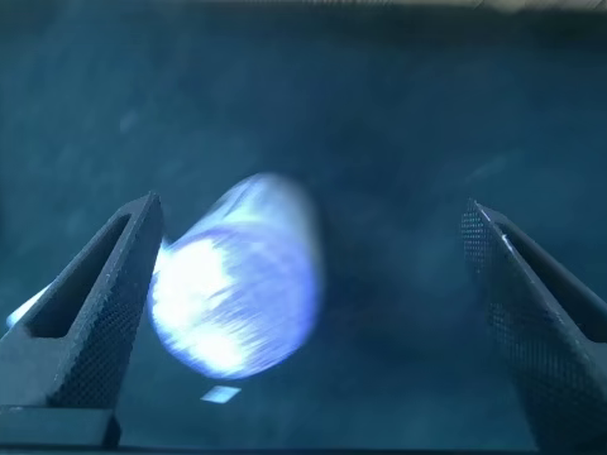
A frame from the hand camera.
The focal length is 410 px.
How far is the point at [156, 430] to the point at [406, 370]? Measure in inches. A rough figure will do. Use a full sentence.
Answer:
Taking depth into account, the point at [156, 430] and the point at [406, 370] are 8 inches apart.
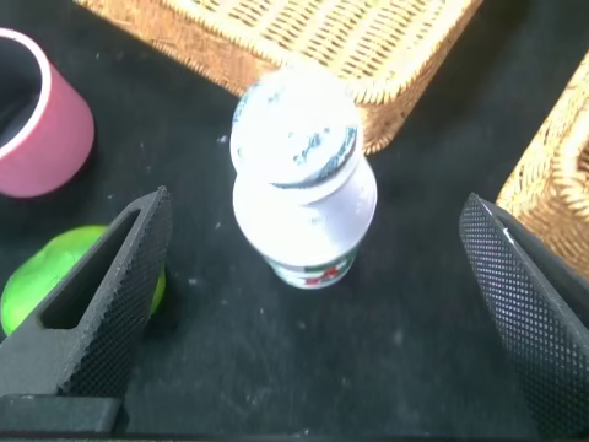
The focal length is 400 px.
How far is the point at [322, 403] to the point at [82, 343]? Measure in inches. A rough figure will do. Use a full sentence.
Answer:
Taking depth into account, the point at [322, 403] and the point at [82, 343] are 6 inches apart.
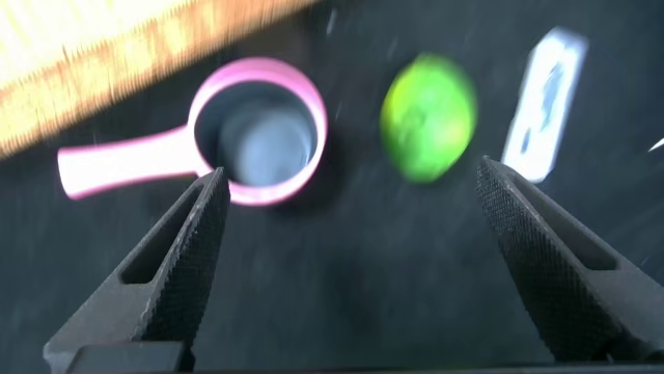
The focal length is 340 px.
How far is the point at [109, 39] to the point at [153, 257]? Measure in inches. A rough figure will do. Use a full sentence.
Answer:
Taking depth into account, the point at [109, 39] and the point at [153, 257] are 8 inches apart.
